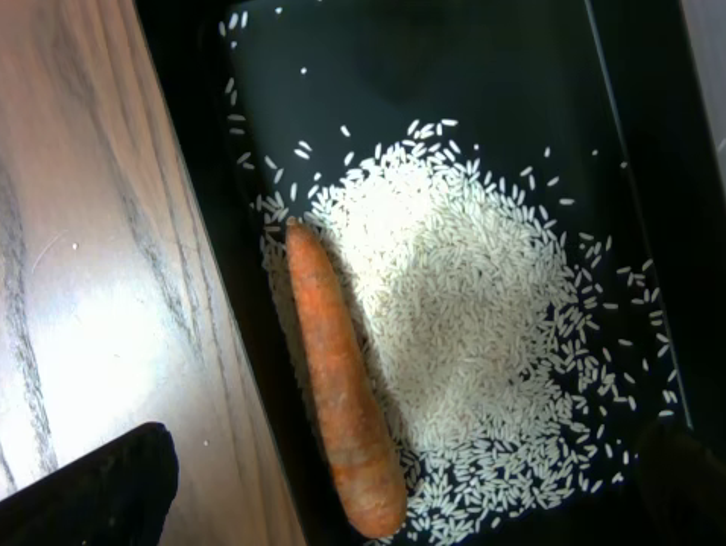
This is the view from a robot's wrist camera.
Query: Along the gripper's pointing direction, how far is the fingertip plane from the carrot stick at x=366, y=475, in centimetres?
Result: about 6.3 centimetres
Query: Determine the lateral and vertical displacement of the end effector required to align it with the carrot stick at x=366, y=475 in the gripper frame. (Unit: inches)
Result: 0.5 inches left / 3.1 inches down
